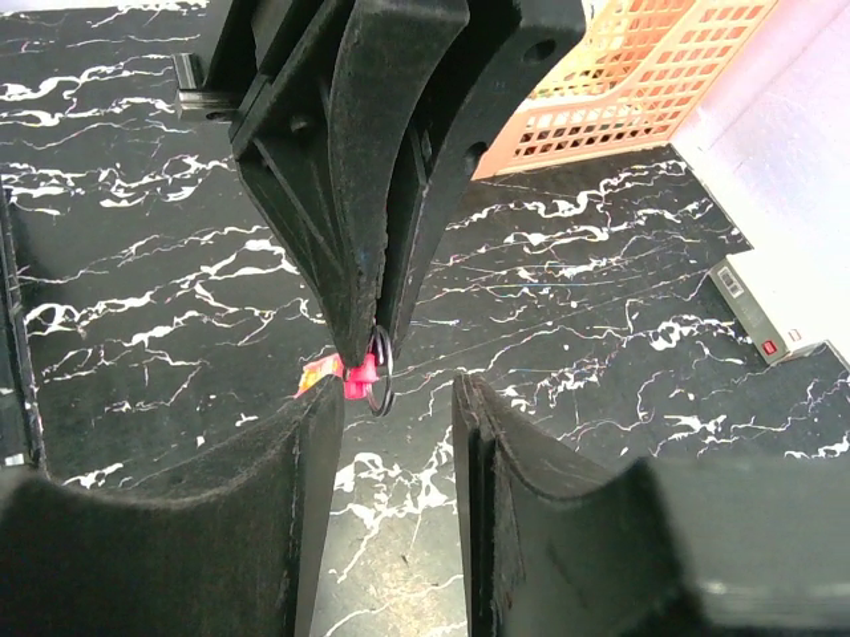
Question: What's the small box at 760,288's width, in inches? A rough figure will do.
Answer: 3 inches

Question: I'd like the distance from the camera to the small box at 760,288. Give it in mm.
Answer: 516 millimetres

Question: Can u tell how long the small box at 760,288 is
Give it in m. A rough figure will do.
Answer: 0.12 metres

